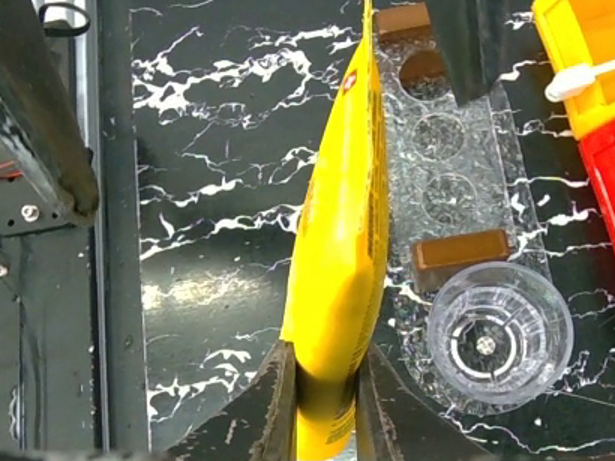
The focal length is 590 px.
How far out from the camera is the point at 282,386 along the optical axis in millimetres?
109

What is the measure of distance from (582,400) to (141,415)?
1.083 feet

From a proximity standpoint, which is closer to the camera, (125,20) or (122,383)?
(122,383)

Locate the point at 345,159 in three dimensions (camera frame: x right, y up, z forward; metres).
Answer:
(0.006, 0.010, 0.087)

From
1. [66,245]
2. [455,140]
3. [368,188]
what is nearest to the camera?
[368,188]

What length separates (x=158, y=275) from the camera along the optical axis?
0.484m

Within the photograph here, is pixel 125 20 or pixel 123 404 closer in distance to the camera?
pixel 123 404

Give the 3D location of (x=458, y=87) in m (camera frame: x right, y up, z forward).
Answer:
(0.028, 0.026, 0.111)

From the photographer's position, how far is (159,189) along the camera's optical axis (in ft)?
1.660

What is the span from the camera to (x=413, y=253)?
37.2cm

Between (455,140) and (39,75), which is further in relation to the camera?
(455,140)

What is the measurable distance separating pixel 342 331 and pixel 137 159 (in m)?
0.452

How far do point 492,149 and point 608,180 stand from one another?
0.092 metres

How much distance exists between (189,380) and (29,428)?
0.134 m

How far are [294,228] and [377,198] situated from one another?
0.390m

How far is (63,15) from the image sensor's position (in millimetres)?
571

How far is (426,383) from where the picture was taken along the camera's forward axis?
1.380ft

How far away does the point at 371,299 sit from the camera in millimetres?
93

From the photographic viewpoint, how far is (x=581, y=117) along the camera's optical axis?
42.5 centimetres

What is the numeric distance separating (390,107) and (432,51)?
5.1cm

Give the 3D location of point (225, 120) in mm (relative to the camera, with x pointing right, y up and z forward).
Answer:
(-69, 92, 515)

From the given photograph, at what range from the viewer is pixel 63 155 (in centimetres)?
10.7

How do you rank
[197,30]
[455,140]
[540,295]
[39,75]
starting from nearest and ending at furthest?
[39,75]
[540,295]
[455,140]
[197,30]
